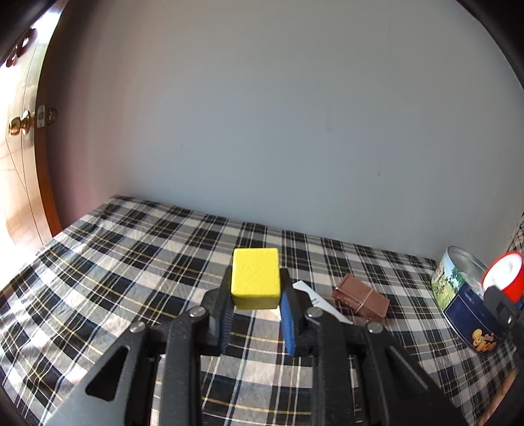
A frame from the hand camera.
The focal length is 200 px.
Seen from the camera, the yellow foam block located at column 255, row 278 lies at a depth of ten centimetres.
